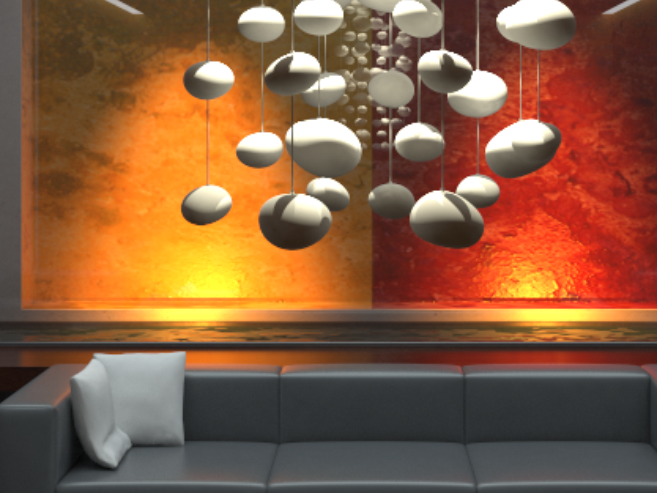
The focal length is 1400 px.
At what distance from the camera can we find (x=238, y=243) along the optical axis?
22.3ft

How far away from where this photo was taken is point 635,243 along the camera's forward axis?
22.1 ft

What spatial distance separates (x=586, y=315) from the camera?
678 centimetres

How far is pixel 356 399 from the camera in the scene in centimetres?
574

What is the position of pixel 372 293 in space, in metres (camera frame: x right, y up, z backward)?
(0.21, -0.23, -6.81)

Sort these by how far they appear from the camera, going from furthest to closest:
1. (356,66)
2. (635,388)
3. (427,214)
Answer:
(356,66)
(635,388)
(427,214)

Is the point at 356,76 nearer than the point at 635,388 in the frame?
No

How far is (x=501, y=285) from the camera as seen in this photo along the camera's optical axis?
22.3 ft

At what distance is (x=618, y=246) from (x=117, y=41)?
103 inches

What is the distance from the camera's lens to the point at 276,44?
6.73 meters

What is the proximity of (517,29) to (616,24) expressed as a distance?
4754 millimetres

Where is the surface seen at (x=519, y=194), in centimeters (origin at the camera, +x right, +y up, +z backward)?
(92, 25, -674)

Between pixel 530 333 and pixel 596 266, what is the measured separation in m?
0.45

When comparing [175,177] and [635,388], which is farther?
[175,177]

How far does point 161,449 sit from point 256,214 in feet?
5.13

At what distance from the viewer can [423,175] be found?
6.75 m

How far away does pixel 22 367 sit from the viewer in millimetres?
6307

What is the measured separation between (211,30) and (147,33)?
0.31m

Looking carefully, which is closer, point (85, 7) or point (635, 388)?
point (635, 388)

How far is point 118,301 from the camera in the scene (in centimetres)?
685

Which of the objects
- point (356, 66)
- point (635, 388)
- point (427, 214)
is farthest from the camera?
point (356, 66)

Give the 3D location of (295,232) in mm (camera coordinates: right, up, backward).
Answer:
(-46, 20, -1954)

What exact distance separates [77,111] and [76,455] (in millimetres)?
2002
